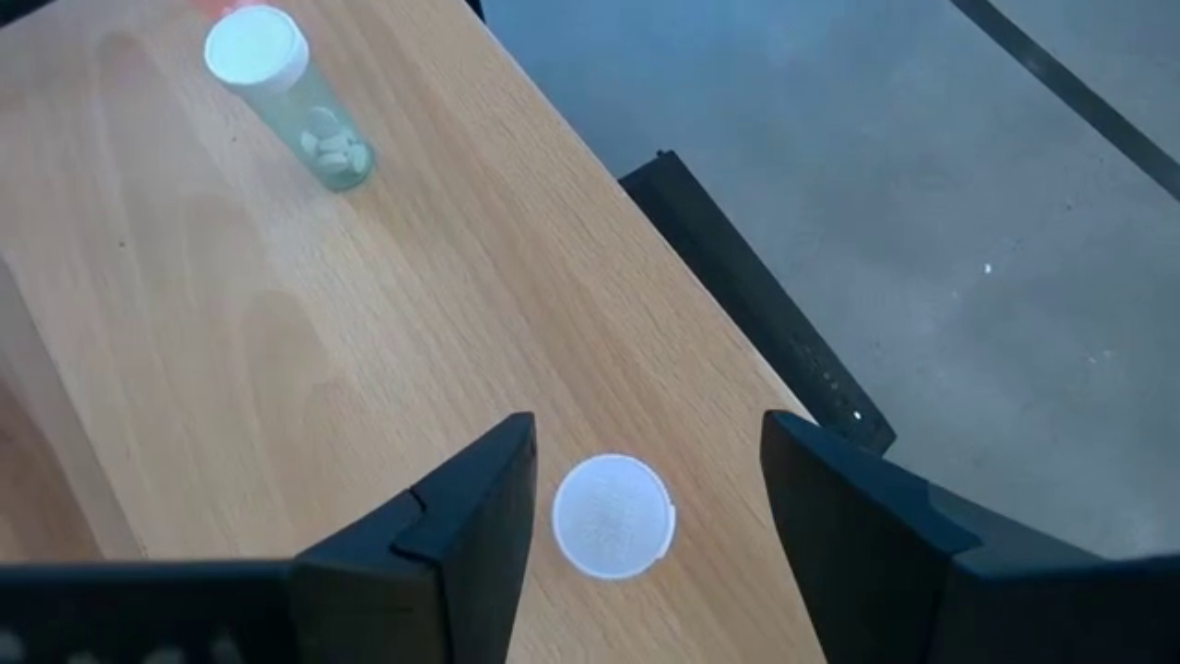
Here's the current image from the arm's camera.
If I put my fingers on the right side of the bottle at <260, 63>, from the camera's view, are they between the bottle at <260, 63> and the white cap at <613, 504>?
yes
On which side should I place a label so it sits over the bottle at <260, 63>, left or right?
left
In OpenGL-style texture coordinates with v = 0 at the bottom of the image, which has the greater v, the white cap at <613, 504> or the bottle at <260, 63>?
the bottle
